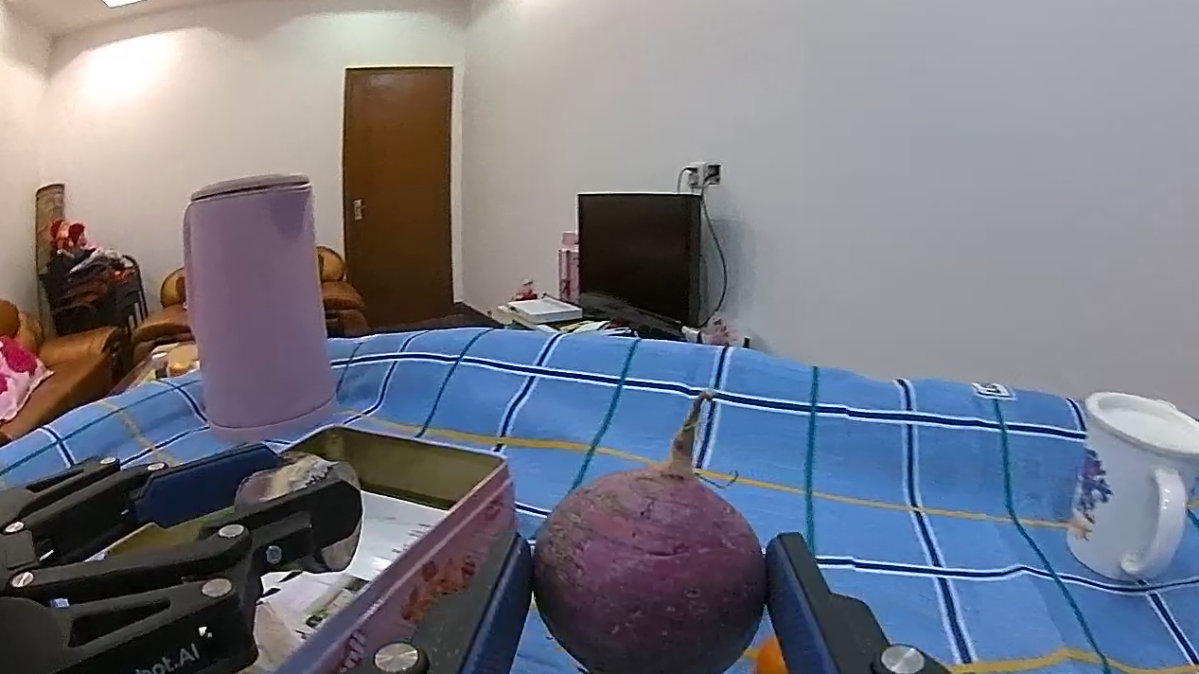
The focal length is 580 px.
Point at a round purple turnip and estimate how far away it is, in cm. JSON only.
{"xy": [645, 565], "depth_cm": 10.0}
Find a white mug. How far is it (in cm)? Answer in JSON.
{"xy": [1135, 437], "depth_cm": 23.8}
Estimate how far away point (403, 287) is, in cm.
420.5
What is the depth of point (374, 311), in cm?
412.1
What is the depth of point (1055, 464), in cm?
35.3
